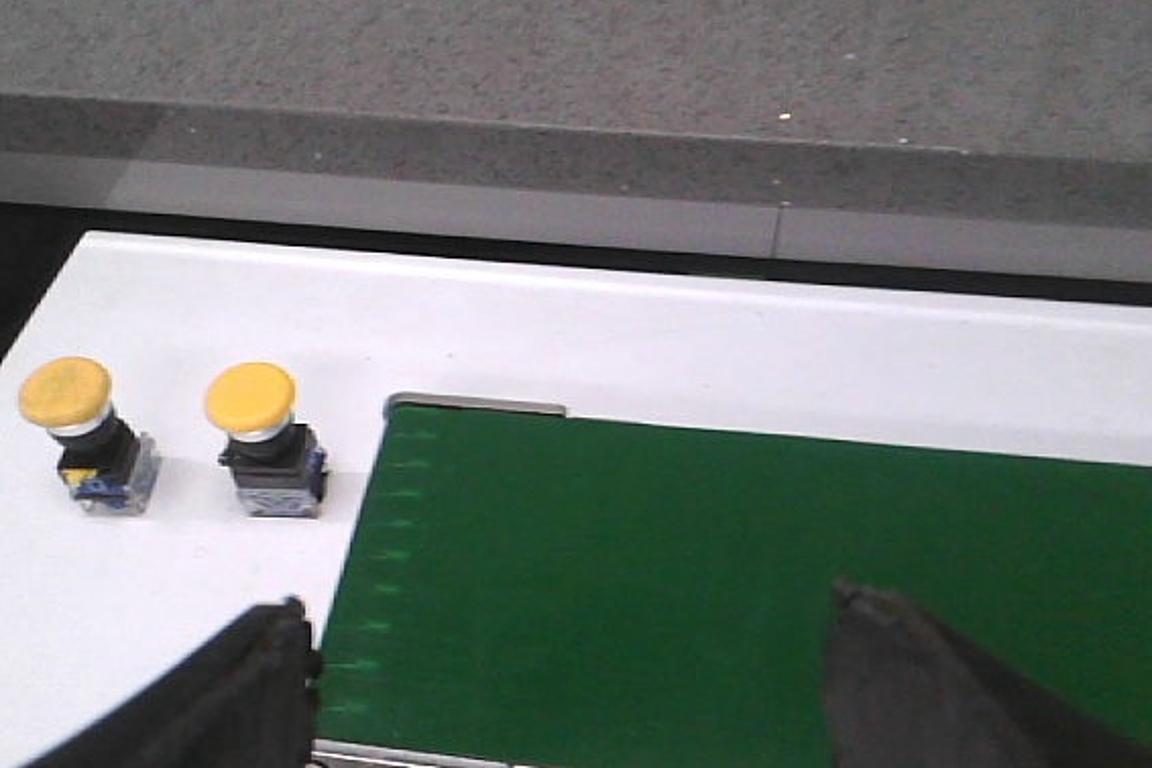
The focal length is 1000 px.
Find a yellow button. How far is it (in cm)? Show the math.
Pixel: (66, 394)
Edge pixels: (21, 392), (110, 392)
Size in pixels = 110 − 21 = 89 px
True size ≈ 3.6 cm
Distance = focal length × true size / size in pixels = 1000 × 3.6 / 89 = 40.4 cm
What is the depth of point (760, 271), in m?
0.574
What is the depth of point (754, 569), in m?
0.375
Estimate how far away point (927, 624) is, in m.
0.101
